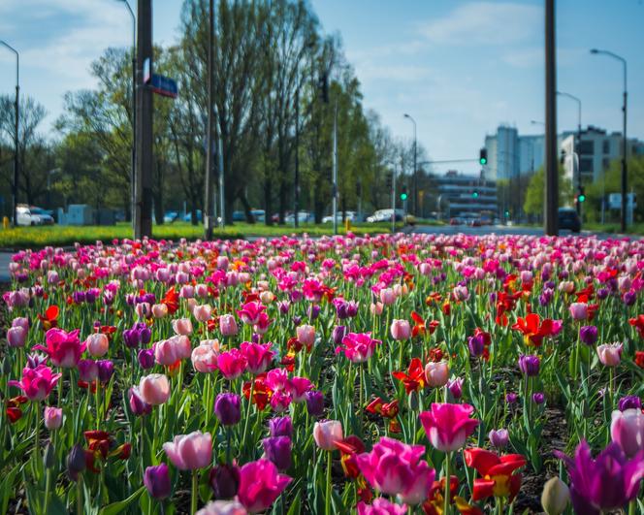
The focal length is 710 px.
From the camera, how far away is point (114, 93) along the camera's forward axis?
35.6 metres

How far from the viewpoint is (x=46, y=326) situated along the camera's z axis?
11.9ft

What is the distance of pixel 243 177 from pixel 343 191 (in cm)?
818

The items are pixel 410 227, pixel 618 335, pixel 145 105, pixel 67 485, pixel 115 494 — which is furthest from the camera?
pixel 410 227

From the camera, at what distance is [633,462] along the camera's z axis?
3.46ft

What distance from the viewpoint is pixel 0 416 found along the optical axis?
7.67 ft

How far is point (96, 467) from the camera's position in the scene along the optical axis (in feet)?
5.92

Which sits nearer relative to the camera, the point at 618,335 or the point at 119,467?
the point at 119,467

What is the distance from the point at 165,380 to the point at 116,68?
37.3 metres

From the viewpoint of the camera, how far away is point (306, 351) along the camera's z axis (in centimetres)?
312

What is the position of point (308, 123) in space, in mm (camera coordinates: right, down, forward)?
(-760, -7773, 41094)

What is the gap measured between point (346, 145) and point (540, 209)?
38751 mm

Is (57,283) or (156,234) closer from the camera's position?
(57,283)

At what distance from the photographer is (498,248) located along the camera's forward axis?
8609 mm

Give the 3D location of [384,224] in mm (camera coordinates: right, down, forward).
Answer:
(4144, -2185, 46875)

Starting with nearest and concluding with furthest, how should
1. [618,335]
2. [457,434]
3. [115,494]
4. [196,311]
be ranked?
[457,434] < [115,494] < [196,311] < [618,335]

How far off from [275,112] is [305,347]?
36.9 m

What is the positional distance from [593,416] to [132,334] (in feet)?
6.28

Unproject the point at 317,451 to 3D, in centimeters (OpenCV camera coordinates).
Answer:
(-1, 64, 235)

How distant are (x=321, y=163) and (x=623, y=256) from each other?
36.4m

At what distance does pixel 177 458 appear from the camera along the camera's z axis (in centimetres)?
140

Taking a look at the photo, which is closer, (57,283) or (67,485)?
(67,485)

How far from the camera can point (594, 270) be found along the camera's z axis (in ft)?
17.5
